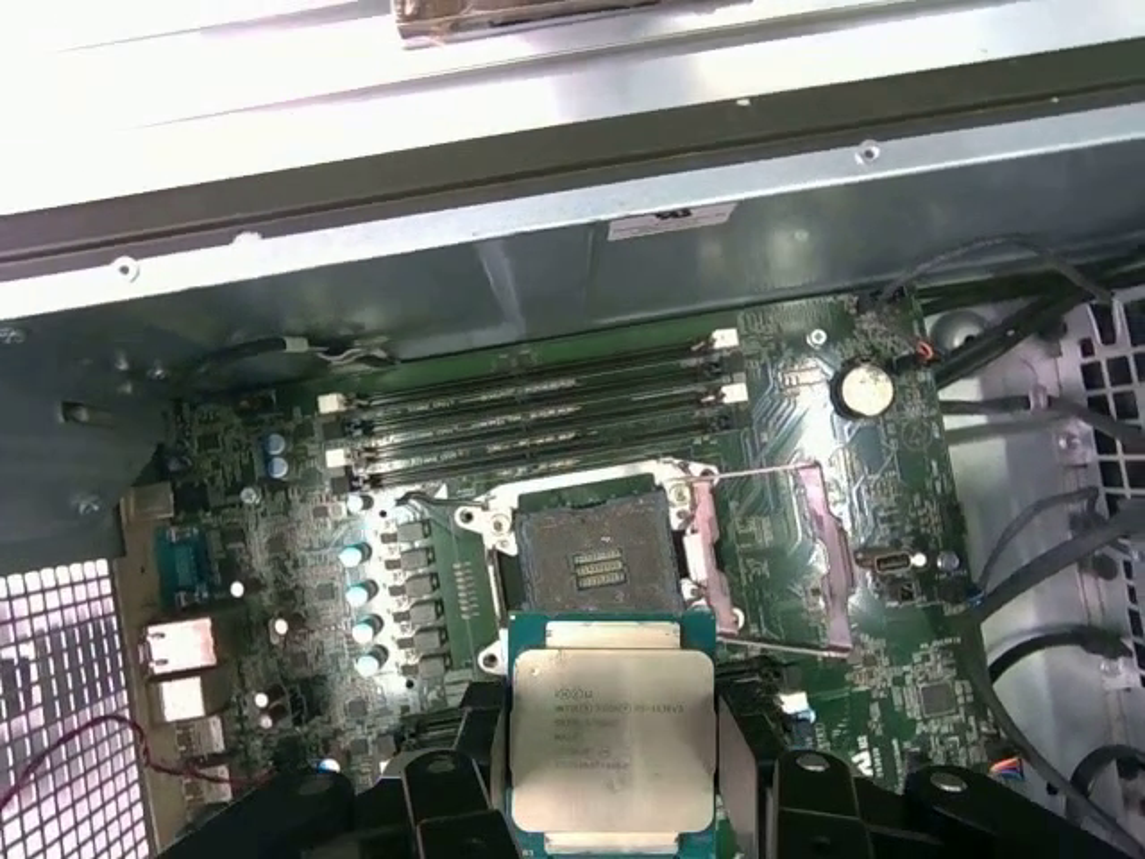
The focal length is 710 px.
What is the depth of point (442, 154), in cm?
12.9
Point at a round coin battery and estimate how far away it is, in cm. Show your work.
Position in the image: (863, 387)
Endpoints: (829, 389), (895, 389)
Apparent size = 895 - 829 = 66 px
Physical size ≈ 2.5 cm
Distance from the camera = focal length × physical size / apparent size = 710 × 2.5 / 66 = 26.9 cm
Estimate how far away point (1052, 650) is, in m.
0.29
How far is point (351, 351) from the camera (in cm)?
25.9
